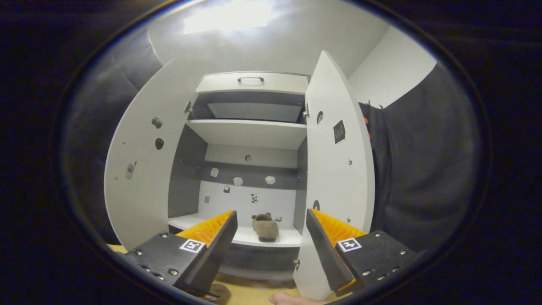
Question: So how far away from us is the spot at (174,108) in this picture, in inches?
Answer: 13.9

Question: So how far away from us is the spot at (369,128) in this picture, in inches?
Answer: 32.7

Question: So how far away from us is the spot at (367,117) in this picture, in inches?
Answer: 34.1

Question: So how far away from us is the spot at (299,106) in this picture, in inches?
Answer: 23.5

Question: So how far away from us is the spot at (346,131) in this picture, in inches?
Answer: 7.7

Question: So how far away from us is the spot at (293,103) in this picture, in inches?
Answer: 22.9

